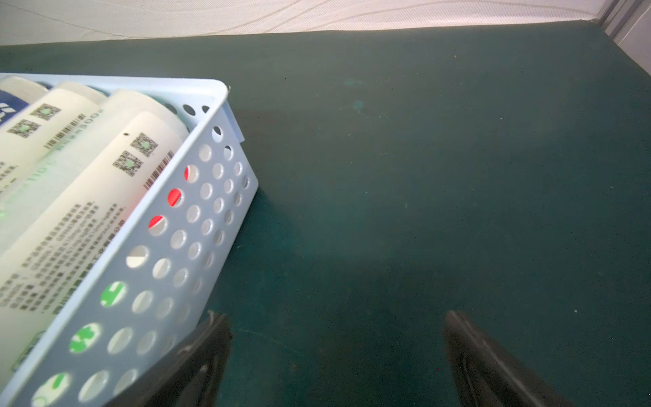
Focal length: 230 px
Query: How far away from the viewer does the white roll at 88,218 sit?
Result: 0.120 m
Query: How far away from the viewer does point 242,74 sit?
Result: 0.314 m
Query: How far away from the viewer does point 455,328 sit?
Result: 0.091 m
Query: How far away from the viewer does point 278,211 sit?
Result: 0.188 m
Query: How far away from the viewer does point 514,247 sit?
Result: 0.158 m
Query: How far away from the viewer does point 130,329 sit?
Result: 0.103 m
